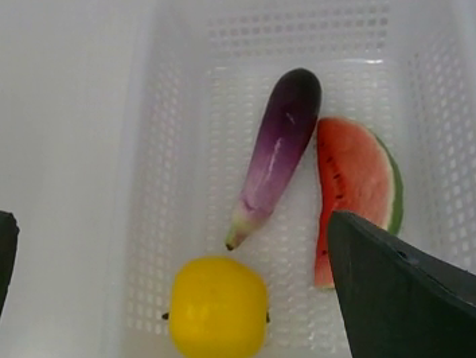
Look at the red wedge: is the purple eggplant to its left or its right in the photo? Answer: Left
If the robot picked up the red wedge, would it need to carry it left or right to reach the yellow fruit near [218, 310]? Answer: Left
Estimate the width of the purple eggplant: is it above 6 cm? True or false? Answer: False
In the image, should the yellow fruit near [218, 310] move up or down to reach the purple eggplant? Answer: Up
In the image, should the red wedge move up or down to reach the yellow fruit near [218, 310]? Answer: Down
